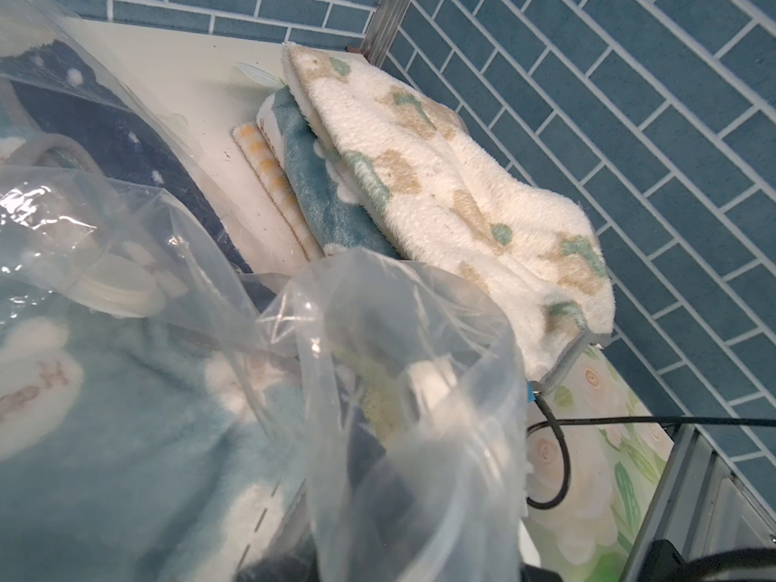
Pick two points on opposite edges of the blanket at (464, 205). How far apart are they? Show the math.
Real span: about 34.2 cm
Opposite edges: (303, 47), (595, 333)
Apparent span = sqrt((595 - 303)^2 + (333 - 47)^2) = 409 px
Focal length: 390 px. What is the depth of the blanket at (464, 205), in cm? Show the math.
Distance from the camera = focal length * real span / apparent span = 390 * 34.2 / 409 = 32.6 cm
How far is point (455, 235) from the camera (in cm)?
29.8
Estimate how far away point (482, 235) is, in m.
0.318
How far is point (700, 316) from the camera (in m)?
0.474
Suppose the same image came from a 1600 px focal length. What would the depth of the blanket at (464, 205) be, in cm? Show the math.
Distance from the camera = focal length * real span / apparent span = 1600 * 34.2 / 409 = 133.8 cm
